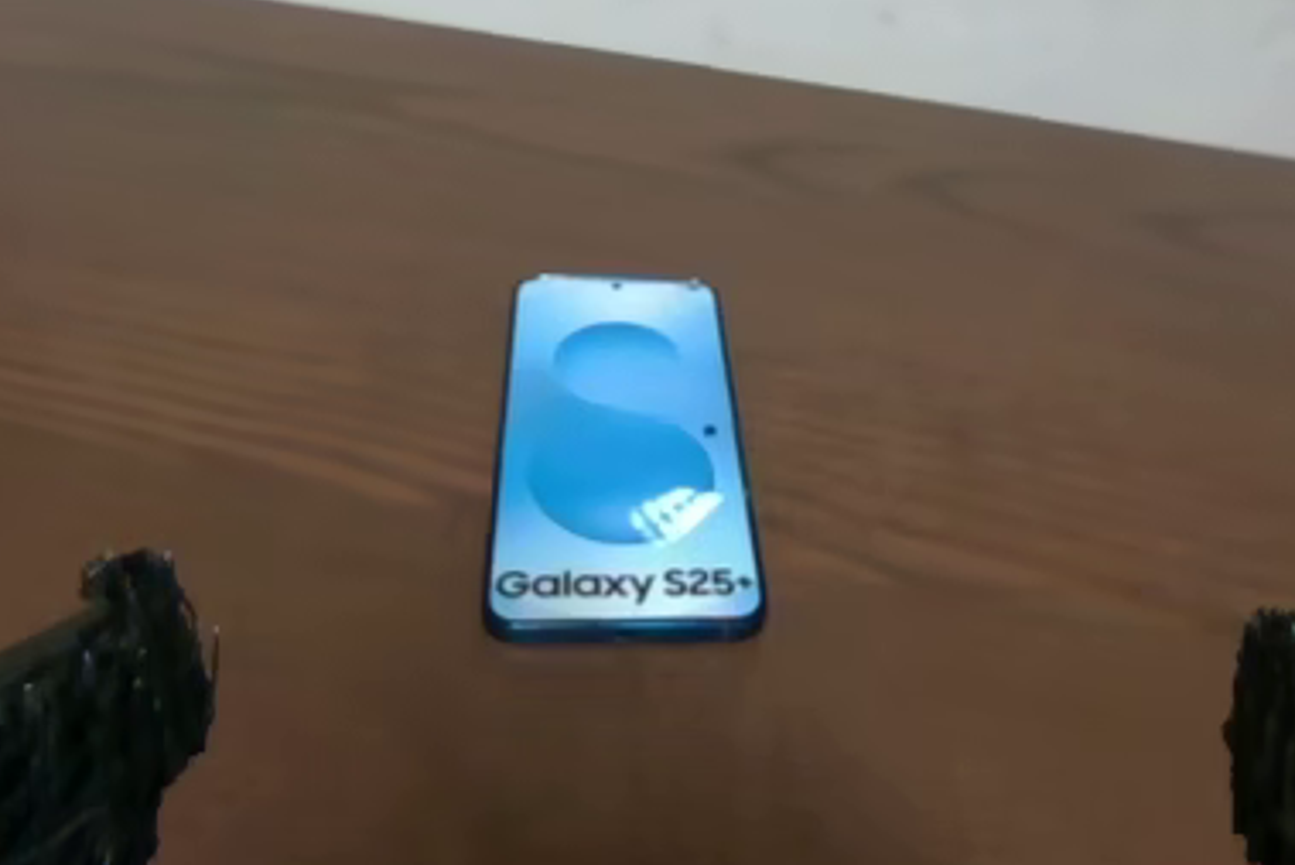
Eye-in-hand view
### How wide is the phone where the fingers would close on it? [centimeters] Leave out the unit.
7.4

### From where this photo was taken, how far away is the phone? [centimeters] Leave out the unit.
31.5

